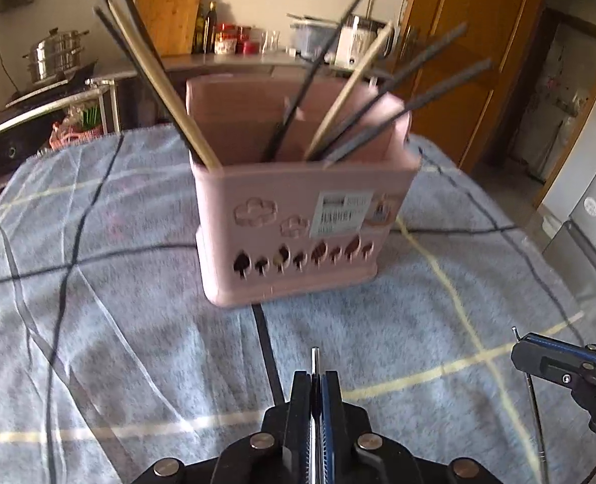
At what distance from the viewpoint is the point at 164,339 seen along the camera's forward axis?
0.189 metres

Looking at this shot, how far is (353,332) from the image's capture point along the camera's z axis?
8.40 inches

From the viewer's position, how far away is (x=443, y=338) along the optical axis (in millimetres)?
217

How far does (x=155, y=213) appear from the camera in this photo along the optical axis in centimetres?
28.6

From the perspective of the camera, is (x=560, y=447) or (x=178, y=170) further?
(x=178, y=170)

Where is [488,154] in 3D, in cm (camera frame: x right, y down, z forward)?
(191.7, -99.6, 267.7)

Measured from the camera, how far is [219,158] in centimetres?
18.7

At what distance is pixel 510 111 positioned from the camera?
2.347 meters

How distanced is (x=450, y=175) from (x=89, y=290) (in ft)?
1.671

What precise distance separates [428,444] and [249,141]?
226mm

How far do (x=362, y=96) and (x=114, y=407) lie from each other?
29.1 centimetres

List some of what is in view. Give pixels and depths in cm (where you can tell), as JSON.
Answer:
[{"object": "thin metal chopstick", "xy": [315, 358]}, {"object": "blue checked cloth", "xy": [121, 351], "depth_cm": 17.7}, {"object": "pink utensil holder", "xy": [302, 220], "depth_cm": 19.6}, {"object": "steel pot", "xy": [53, 54]}]

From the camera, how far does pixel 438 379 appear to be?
189mm

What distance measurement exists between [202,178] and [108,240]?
0.536 ft

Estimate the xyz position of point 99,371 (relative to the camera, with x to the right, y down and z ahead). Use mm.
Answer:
(-136, 78, 162)

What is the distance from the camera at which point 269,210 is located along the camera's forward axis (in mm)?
181

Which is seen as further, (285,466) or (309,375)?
(309,375)

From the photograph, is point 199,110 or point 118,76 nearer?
point 199,110
